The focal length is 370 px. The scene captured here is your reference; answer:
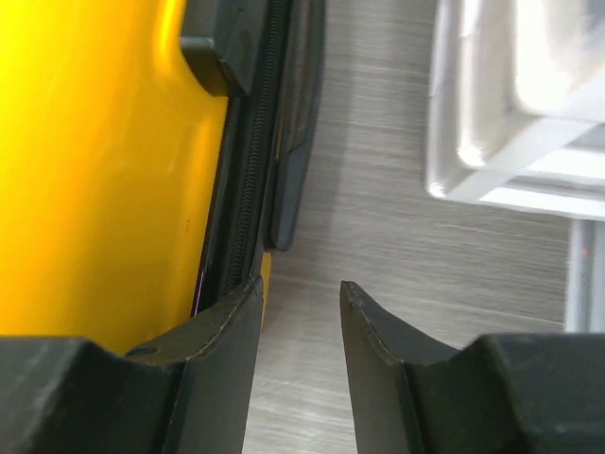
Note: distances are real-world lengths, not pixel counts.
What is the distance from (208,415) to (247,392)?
0.047m

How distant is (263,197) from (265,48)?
6.7cm

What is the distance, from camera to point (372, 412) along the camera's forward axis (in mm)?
79

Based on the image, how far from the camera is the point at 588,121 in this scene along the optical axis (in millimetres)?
136

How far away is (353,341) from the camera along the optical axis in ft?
0.366

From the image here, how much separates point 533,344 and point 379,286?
23.4 centimetres

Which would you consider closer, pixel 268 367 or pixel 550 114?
pixel 550 114

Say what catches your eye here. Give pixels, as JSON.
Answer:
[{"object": "zipper band", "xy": [248, 189]}]

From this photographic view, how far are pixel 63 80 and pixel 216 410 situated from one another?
3.41 inches

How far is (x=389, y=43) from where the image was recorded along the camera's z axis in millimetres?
291

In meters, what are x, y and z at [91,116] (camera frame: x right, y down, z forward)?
(-0.056, -0.029, 0.096)

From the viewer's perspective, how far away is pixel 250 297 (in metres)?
0.130

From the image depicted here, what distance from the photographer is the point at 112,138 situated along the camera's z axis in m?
0.102

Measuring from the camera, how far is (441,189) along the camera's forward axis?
25.0cm

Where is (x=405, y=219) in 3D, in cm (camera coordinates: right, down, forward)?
(7.4, -0.5, 27.0)

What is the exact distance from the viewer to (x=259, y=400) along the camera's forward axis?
0.256 metres

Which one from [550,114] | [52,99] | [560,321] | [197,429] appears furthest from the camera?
[560,321]

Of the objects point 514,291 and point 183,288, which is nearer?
point 183,288
